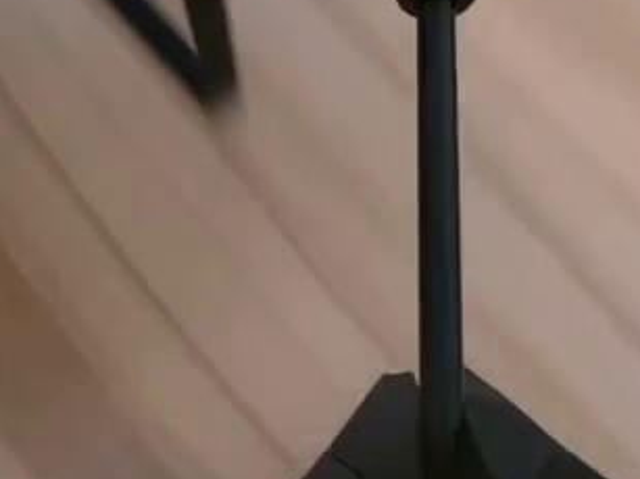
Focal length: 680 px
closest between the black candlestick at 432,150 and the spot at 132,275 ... The black candlestick at 432,150
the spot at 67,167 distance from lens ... 20.9 cm
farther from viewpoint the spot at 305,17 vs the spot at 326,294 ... The spot at 305,17
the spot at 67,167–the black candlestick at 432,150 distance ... 14.5 cm
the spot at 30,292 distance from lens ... 19.3 cm
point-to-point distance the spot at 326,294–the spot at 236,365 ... 3.2 cm
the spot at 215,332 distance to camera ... 18.8 cm
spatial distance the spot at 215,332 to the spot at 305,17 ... 11.3 cm
